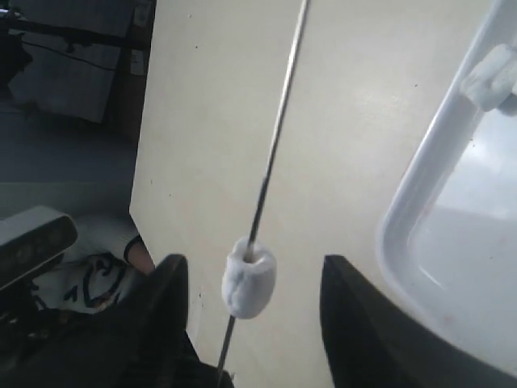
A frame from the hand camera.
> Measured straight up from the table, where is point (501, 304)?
about 0.0 centimetres
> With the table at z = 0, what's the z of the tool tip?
about 13.1 centimetres
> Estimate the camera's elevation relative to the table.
about 19.3 centimetres
